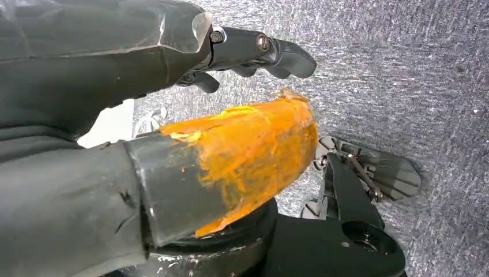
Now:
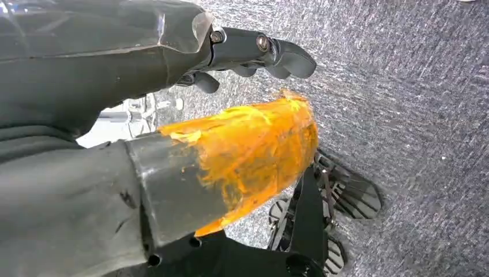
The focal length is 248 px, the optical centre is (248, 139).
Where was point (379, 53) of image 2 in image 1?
[377, 28]
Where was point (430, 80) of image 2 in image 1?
[437, 38]
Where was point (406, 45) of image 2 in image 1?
[403, 12]
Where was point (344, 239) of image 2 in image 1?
[389, 228]
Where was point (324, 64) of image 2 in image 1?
[324, 53]
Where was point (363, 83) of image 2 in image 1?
[368, 60]
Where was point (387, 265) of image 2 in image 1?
[447, 245]
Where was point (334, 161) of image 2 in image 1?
[358, 145]
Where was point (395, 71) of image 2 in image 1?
[398, 40]
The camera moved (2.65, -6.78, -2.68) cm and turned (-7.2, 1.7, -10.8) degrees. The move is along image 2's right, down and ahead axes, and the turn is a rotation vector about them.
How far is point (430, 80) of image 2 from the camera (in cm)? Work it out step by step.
Match in image 1: (437, 38)
Lens distortion: small
Without the rotation = (437, 38) rotated by (7.2, -1.7, 10.8) degrees = (454, 41)
Parallax in y = 41 - 80 = -39 px
Pixels from centre = 41 - 139 = -98 px
Depth = (focal length * move down - pixels from centre * move ahead) / parallax = (248 * (-6.78) - (-98) * (-2.68)) / (-39) = (-1681.44 - 262.64) / (-39) = -1944.08 / (-39) = 49.8 cm
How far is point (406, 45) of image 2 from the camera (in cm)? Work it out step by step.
Match in image 1: (403, 12)
Lens distortion: small
Without the rotation = (403, 12) rotated by (7.2, -1.7, 10.8) degrees = (428, 6)
Parallax in y = 6 - 45 = -39 px
Pixels from centre = 6 - 139 = -133 px
Depth = (focal length * move down - pixels from centre * move ahead) / parallax = (248 * (-6.78) - (-133) * (-2.68)) / (-39) = (-1681.44 - 356.44) / (-39) = -2037.88 / (-39) = 52.3 cm
